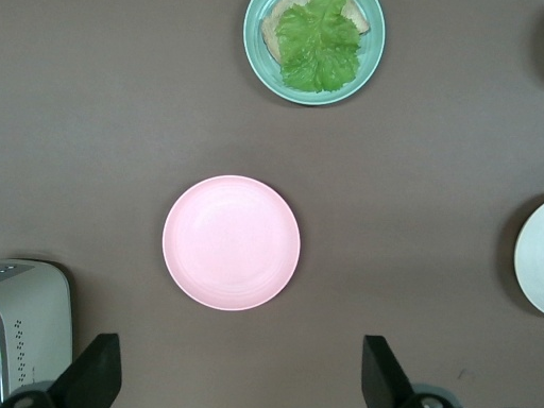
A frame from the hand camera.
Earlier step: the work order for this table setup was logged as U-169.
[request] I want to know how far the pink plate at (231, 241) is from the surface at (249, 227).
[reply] 3.4 centimeters
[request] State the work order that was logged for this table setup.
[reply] The work order was logged as U-169.
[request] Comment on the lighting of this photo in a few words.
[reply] Soft and fairly dim, with gentle shadows.
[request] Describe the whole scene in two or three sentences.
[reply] Several round dishes sit on a plain grey-brown surface seen from above, including a pink one near the middle and a teal one at the top holding a lettuce leaf over bread. A pale appliance is partly visible at the lower left and a white round item is cut off at the right edge. Two dark gripper fingers reach in from the bottom.
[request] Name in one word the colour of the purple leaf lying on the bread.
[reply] Green
